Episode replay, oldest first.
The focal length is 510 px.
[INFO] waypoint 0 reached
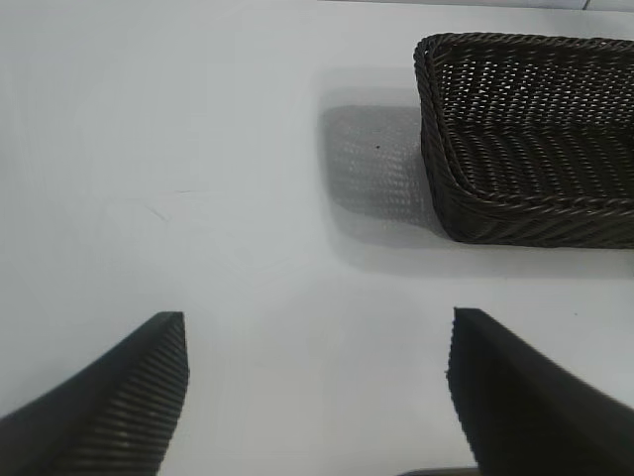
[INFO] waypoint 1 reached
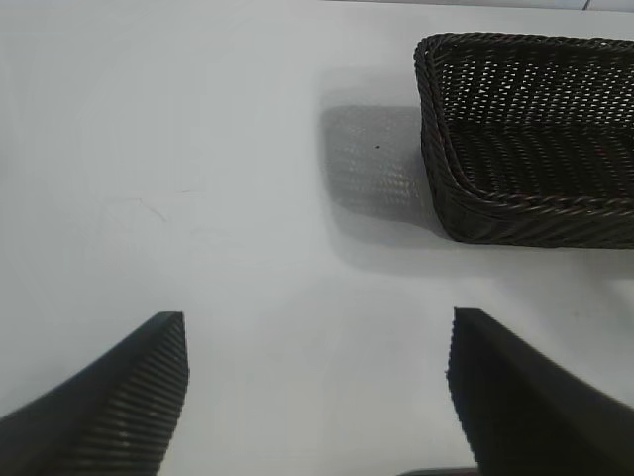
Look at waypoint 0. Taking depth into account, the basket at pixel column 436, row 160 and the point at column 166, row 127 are 26.5 centimetres apart.
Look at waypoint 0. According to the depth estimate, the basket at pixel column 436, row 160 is 38.3 centimetres from the camera.
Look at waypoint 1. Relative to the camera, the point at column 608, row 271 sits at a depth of 43.8 centimetres.
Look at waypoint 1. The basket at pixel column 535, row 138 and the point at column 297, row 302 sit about 29.4 centimetres from each other.
